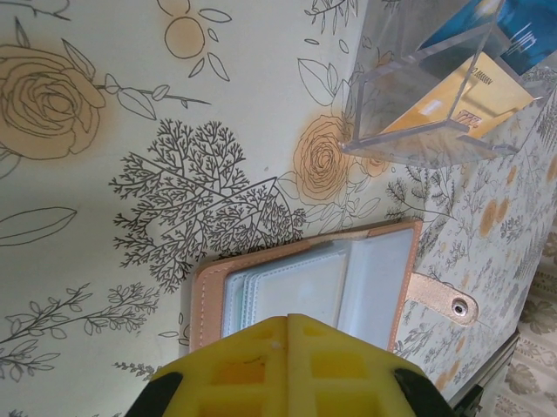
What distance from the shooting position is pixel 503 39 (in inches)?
5.79

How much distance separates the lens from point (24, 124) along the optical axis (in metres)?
0.081

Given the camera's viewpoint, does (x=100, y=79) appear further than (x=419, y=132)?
No

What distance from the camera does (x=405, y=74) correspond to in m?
0.141

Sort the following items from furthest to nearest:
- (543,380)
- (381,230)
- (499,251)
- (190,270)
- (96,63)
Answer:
1. (543,380)
2. (499,251)
3. (381,230)
4. (190,270)
5. (96,63)

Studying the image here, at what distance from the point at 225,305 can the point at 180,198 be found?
4.5cm

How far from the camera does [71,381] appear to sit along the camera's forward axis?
0.106 m

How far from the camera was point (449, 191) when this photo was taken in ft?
0.829

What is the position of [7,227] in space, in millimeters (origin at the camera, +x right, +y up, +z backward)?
(-68, -5, -85)

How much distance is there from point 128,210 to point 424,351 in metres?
0.311

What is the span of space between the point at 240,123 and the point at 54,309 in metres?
0.081

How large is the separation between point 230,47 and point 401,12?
8.3 cm

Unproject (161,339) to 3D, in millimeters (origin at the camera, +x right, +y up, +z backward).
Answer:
(-43, -48, -123)

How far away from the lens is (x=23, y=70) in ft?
0.257

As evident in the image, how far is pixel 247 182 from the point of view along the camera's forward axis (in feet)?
0.424

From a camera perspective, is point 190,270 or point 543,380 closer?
point 190,270

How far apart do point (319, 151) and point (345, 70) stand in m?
0.037

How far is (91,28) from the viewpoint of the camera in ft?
0.277

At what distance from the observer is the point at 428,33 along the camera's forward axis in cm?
13.4

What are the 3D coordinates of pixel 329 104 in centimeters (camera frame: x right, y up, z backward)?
(2.2, 4.5, -14.6)

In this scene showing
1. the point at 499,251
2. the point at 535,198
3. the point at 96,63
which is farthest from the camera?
the point at 535,198

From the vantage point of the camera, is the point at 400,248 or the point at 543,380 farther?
the point at 543,380
